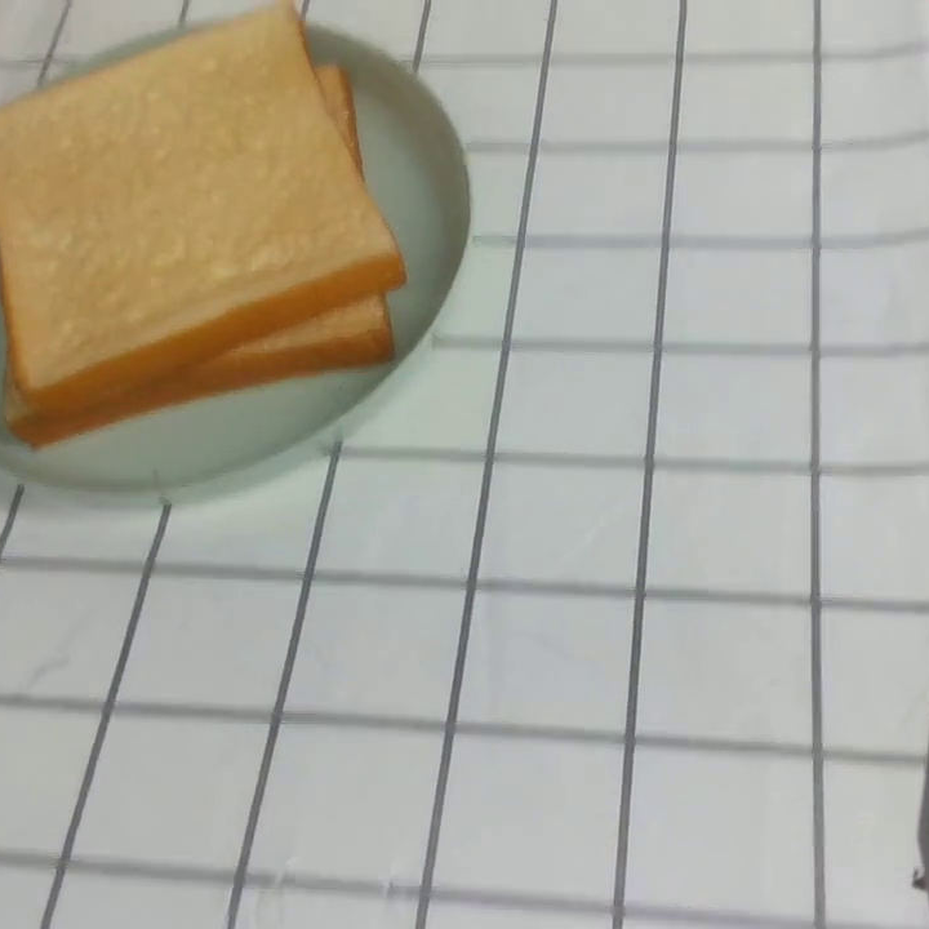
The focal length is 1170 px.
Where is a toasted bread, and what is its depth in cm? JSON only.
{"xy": [192, 230], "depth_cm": 34.8}
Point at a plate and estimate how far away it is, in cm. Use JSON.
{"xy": [198, 449], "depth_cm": 36.0}
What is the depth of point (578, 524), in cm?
33.9
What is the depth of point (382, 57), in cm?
40.5
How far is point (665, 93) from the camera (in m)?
0.414
